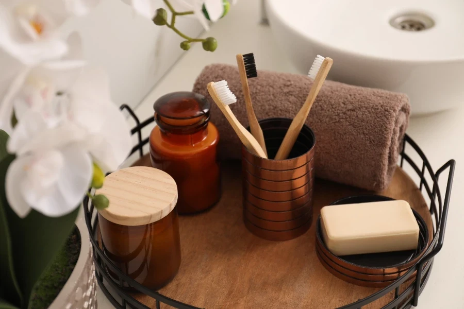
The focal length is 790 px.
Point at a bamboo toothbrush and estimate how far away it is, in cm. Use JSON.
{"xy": [304, 111], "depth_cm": 85.8}
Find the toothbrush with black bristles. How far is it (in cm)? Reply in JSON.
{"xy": [246, 74], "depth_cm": 86.4}
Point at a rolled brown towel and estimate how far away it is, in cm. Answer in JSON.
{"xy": [331, 118], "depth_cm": 92.2}
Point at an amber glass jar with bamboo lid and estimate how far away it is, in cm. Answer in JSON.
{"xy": [142, 225], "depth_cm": 79.2}
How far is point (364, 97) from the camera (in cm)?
92.1
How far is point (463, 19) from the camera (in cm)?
122.2
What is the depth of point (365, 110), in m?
0.911
